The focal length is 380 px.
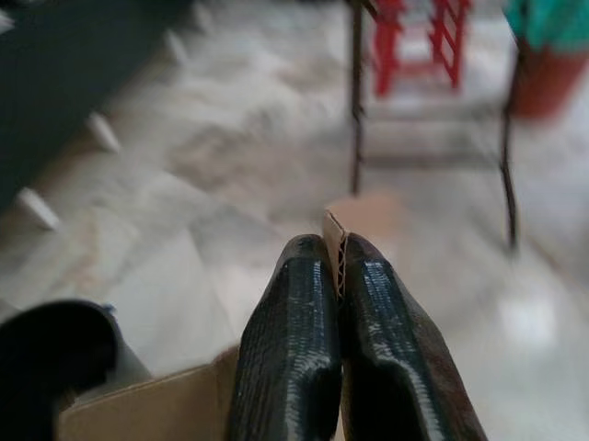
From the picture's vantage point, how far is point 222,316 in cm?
92.7

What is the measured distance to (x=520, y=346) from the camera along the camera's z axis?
2.745 ft

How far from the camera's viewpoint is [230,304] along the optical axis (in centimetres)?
94.6

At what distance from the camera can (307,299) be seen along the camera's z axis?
0.06m

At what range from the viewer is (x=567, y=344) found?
2.739 ft

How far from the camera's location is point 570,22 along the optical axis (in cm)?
98.8

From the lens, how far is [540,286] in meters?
0.90

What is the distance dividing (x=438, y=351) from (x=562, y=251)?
1111 mm

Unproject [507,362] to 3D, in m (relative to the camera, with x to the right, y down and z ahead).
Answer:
(0.466, 0.320, 0.824)

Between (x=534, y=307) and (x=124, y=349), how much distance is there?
90.1 centimetres

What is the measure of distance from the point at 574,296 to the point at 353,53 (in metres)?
0.79

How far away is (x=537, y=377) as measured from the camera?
2.655 feet

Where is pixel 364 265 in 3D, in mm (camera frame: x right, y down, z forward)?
(13, 9, 71)

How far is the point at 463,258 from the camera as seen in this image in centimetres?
96.2

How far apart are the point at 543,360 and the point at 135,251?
107.4cm

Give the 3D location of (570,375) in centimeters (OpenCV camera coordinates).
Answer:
(59.3, 34.1, 80.8)
